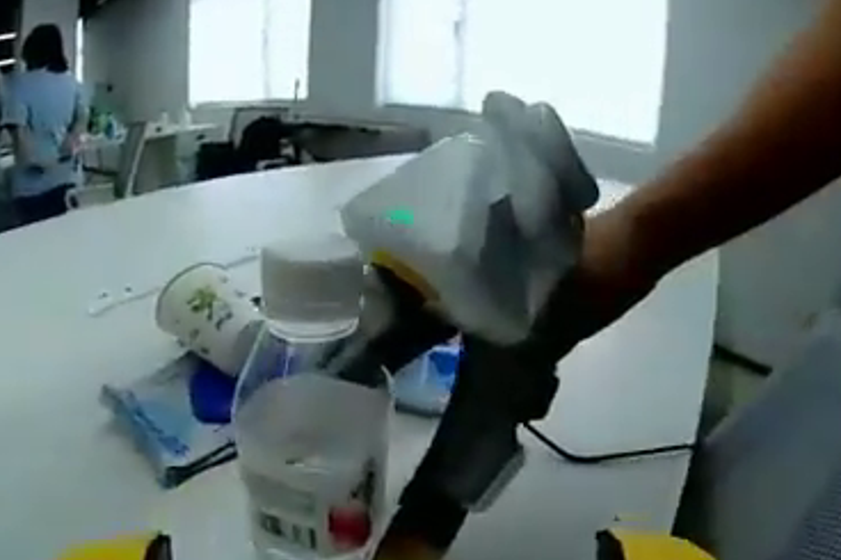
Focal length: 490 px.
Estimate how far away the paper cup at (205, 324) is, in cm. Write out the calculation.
True size ≈ 6.3 cm
Endpoints: (188, 351), (232, 283)
Apparent size = √((232 − 188)² + (351 − 283)²) = 81 px
Depth = focal length × true size / apparent size = 490 × 6.3 / 81 = 38.1 cm
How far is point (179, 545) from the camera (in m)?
0.243
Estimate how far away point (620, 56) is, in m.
1.934
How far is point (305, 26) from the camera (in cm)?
307.8
